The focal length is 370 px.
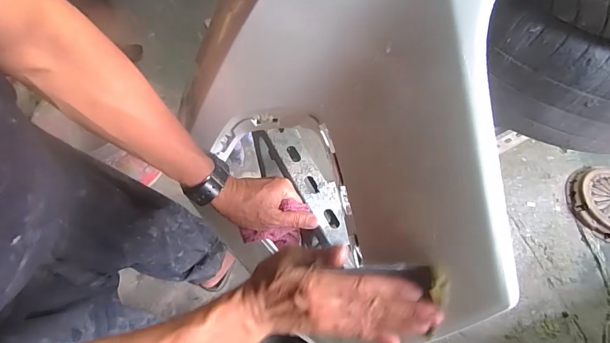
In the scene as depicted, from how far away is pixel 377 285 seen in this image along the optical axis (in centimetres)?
31.2

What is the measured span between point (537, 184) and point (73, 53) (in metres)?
1.490

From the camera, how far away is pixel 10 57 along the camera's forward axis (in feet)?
0.986

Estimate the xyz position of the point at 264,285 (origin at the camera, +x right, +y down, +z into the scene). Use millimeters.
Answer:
(-36, 104, 339)

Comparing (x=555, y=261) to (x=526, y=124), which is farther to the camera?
(x=555, y=261)

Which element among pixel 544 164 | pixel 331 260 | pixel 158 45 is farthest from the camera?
pixel 158 45

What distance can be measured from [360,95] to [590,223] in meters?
1.336

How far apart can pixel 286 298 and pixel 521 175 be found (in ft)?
4.390

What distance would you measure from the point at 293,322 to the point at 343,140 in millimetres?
179

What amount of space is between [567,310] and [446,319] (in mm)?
1122

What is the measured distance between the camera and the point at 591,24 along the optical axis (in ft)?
1.204

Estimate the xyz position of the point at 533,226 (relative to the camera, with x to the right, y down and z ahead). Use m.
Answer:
(0.811, 0.193, 1.264)

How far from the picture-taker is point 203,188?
0.429m

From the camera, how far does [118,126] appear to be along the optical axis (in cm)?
37.1

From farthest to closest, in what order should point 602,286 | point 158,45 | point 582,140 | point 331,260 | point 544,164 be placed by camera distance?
point 158,45, point 544,164, point 602,286, point 582,140, point 331,260

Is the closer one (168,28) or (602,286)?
(602,286)

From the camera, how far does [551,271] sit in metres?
1.176

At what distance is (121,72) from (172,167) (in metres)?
0.109

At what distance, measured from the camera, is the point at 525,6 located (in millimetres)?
403

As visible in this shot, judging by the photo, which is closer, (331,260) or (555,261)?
(331,260)

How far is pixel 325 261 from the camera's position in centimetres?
31.8

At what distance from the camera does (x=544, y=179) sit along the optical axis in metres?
1.353

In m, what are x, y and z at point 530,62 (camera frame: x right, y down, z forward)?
(0.273, -0.133, 0.432)
